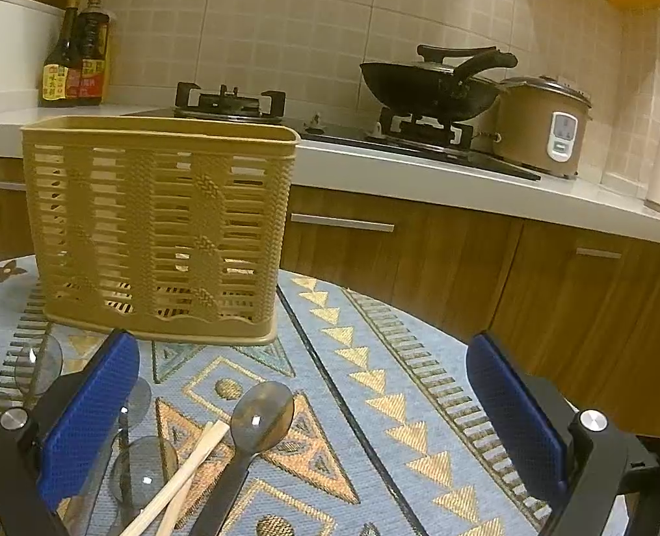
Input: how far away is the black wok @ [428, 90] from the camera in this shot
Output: 69.0 cm
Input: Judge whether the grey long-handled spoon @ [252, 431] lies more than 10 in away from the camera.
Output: no
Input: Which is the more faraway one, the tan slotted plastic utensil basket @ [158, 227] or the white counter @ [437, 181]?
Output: the white counter
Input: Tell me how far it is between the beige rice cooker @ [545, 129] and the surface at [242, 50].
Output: 80.9 cm
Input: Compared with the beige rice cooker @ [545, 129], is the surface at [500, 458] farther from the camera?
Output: no
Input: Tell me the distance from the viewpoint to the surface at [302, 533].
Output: 15.6 cm
